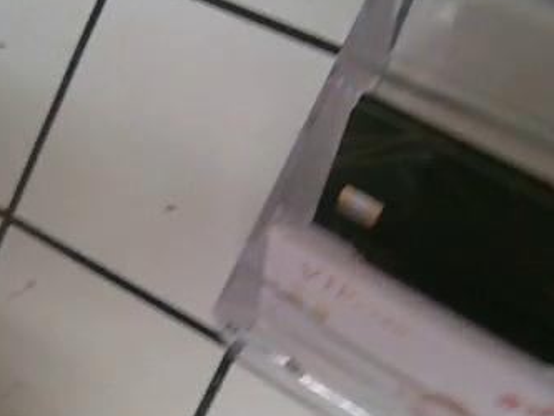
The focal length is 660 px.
- the spot at pixel [233, 340] or the spot at pixel [348, 197] farther away: the spot at pixel [233, 340]
- the spot at pixel [318, 22] z-depth: 0.22 m
- the spot at pixel [59, 89] depth: 0.24 m
- the spot at pixel [503, 115] or the spot at pixel [64, 270] farther away: the spot at pixel [64, 270]
- depth at the spot at pixel [120, 137]: 0.23 m
